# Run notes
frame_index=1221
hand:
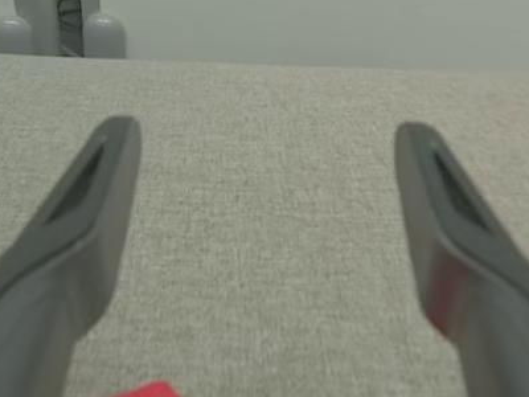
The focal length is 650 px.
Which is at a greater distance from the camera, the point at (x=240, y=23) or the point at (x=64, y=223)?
point at (x=240, y=23)
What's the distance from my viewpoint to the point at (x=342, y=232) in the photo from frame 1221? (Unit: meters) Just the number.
0.209
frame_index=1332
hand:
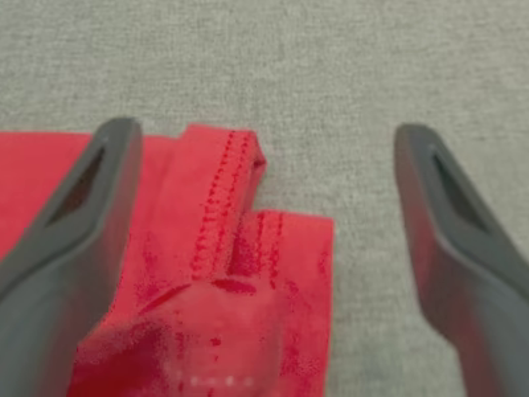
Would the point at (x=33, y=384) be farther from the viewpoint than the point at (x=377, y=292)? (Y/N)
N
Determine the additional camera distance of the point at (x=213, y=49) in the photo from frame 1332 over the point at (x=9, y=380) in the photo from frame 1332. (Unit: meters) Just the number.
0.140
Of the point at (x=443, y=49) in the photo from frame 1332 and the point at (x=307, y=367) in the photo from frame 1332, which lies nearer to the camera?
point at (x=307, y=367) in the photo from frame 1332
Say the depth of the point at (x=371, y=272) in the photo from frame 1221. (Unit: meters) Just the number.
0.195
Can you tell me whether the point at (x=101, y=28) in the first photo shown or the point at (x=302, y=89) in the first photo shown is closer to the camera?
point at (x=302, y=89) in the first photo shown
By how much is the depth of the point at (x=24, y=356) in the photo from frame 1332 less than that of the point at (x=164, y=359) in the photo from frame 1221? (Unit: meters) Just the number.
0.096
